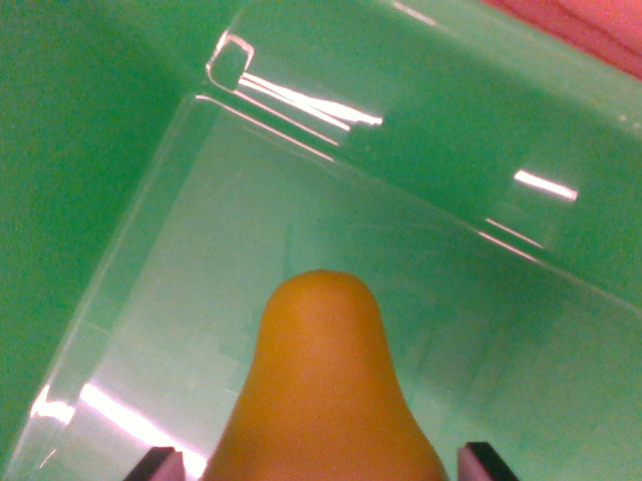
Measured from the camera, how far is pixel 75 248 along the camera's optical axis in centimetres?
24.5

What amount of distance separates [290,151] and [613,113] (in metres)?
0.150

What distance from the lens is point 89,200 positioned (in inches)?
9.38

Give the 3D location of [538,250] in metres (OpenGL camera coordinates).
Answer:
(0.087, -0.001, -0.253)

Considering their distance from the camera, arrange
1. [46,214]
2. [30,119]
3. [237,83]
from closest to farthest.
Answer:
[30,119] < [46,214] < [237,83]

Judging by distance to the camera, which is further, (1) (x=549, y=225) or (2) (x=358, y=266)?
(2) (x=358, y=266)

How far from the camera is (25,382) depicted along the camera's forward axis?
0.260 m

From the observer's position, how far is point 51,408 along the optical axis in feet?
0.885

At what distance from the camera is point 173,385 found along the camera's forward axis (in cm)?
26.6

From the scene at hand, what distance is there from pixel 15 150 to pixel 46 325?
9.1 centimetres

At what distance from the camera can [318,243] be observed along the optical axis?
26.2 cm

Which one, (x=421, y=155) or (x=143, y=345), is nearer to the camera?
(x=421, y=155)

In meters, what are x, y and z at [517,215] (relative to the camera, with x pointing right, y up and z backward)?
(0.074, 0.012, -0.239)

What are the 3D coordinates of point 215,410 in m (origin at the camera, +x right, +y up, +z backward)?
(-0.048, -0.070, -0.266)

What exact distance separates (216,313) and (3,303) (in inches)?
3.19

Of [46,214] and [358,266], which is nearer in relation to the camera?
[46,214]

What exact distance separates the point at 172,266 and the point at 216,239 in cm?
2.2

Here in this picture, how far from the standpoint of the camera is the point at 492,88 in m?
0.149

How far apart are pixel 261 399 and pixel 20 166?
117 millimetres

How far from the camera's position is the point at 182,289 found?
0.870 feet

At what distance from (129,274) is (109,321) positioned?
0.022 meters

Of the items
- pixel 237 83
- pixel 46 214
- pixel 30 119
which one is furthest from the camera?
pixel 237 83

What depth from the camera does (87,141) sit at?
220 mm
